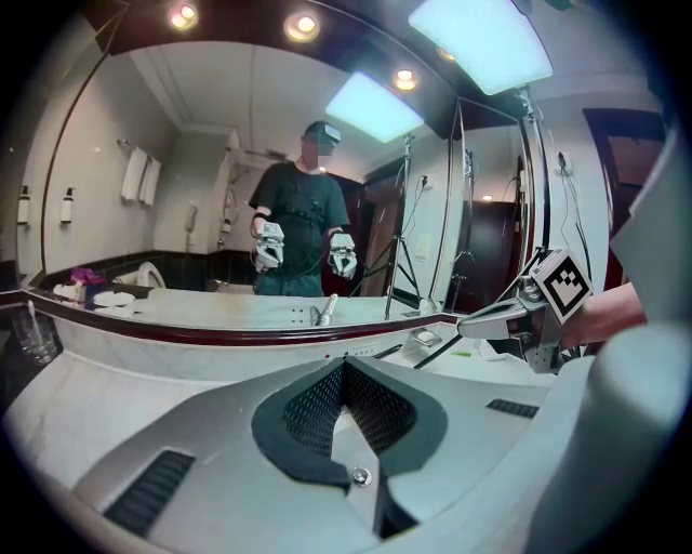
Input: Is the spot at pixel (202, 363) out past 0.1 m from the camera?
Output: yes
